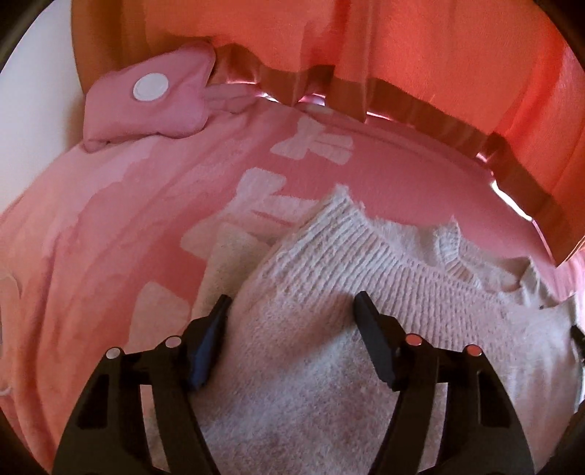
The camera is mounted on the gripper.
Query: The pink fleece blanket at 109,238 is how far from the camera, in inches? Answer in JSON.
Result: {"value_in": 5.2}
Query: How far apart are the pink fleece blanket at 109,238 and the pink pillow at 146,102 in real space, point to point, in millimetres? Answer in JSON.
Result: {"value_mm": 194}
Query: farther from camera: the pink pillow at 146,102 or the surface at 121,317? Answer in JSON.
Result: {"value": "pink pillow at 146,102"}
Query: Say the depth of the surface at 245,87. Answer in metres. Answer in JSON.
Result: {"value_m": 0.277}
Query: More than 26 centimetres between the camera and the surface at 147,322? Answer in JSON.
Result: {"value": false}
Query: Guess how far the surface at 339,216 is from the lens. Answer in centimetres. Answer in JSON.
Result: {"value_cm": 14.3}
